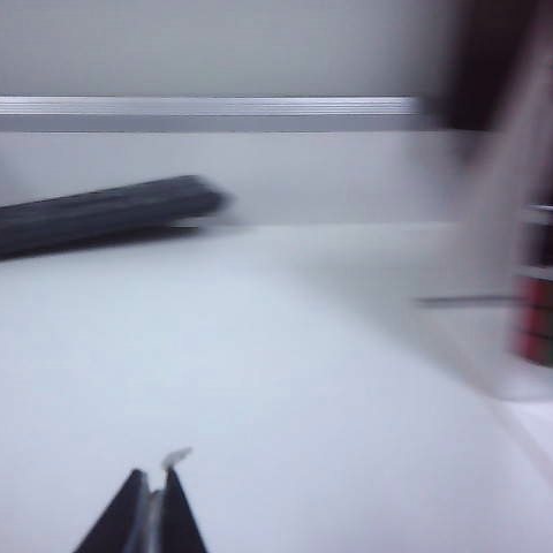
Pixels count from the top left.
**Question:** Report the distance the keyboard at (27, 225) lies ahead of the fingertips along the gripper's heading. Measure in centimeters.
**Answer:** 34.7 cm.

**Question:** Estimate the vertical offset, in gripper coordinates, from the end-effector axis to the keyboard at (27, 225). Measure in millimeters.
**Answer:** 98 mm down.

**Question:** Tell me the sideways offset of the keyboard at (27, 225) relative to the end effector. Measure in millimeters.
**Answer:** 148 mm to the left.

